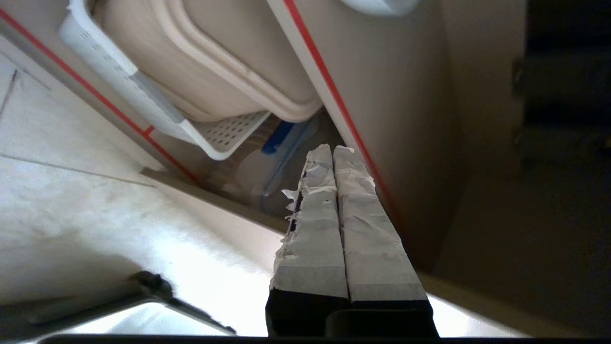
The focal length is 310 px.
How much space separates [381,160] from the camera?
373 millimetres

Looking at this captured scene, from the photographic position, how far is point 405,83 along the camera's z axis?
381mm

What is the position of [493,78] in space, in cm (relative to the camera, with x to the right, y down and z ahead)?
(28.9, -14.9, 46.9)

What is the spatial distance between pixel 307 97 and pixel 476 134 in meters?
0.374

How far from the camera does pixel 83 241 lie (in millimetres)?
579

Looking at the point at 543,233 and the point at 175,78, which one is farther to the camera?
the point at 543,233

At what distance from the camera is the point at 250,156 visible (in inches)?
22.19

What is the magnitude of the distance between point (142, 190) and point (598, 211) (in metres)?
0.844

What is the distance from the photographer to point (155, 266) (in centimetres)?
69.6

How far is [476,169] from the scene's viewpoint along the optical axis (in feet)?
2.124

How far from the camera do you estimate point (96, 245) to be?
0.597 meters

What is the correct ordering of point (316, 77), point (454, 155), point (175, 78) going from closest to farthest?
point (316, 77) → point (175, 78) → point (454, 155)

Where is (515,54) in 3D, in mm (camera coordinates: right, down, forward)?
(292, -169, 423)

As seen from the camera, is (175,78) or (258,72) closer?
(258,72)

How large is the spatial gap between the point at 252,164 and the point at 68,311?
333 millimetres

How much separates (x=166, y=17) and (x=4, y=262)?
0.525m

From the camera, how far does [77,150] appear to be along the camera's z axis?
1.803ft

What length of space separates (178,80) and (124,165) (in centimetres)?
30.3

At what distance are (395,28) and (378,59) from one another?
48 mm

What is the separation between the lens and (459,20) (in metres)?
0.425

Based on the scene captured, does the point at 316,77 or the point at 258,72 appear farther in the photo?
the point at 258,72

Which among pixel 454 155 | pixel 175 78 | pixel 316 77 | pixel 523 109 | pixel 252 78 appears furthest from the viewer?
pixel 454 155

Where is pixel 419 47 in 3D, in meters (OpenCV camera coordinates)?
(0.145, -0.164, 0.391)
